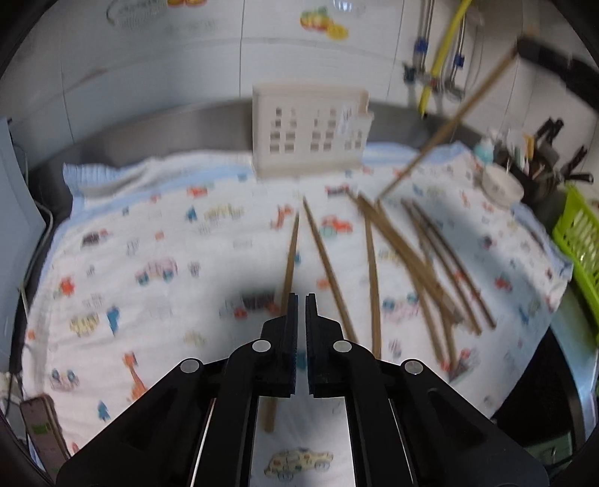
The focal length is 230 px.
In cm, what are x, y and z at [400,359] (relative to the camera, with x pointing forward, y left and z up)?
(17.6, -8.9, -10.6)

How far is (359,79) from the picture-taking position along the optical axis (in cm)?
38.3

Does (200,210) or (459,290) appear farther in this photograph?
(200,210)

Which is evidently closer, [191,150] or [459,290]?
[459,290]

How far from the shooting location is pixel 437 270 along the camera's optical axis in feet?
0.83

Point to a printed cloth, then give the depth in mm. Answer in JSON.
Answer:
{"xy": [157, 239], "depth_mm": 243}

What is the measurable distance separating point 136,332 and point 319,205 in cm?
27.1

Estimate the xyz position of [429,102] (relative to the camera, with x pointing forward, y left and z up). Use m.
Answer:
(0.475, -0.349, 0.382)

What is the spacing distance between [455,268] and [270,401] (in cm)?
27.0

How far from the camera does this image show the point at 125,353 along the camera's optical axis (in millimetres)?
147

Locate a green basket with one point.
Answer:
(580, 239)

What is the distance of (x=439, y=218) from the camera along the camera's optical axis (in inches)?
12.95

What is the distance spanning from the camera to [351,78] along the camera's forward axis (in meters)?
0.38

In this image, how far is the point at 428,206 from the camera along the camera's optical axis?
1.148ft

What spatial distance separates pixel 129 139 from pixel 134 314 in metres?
0.29

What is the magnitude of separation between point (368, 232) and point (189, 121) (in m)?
0.32

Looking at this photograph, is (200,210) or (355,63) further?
(355,63)

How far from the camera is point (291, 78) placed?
0.34 m

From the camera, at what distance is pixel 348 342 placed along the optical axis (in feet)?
0.26
